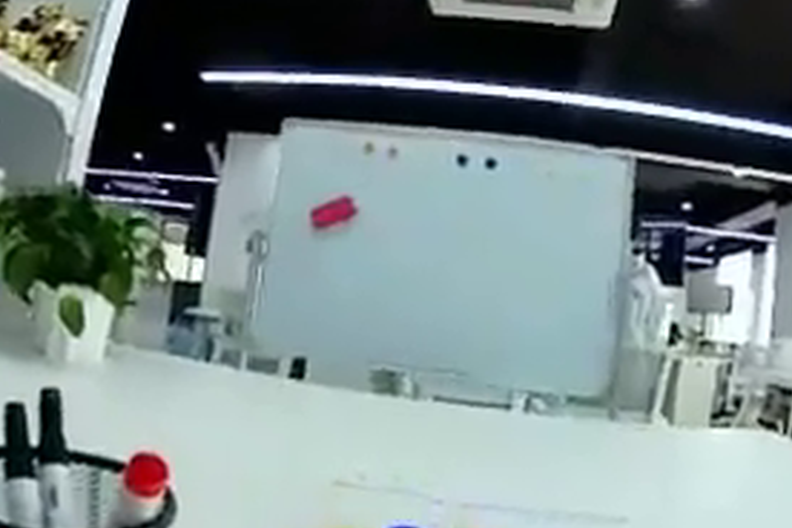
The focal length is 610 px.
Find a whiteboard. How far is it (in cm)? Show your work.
Pixel: (474, 271)
Edges: (269, 230), (624, 281)
Size in pixels = √((624 - 269)² + (281 - 230)²) = 359 px
Physical size ≈ 87.5 cm
Depth = focal length × physical size / size in pixels = 610 × 87.5 / 359 = 148.7 cm
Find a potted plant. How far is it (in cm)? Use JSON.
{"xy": [73, 256], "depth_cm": 85.0}
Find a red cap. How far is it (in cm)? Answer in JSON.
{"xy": [147, 474], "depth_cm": 15.8}
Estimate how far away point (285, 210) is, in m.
1.494
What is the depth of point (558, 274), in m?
1.385
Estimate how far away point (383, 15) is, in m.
3.747
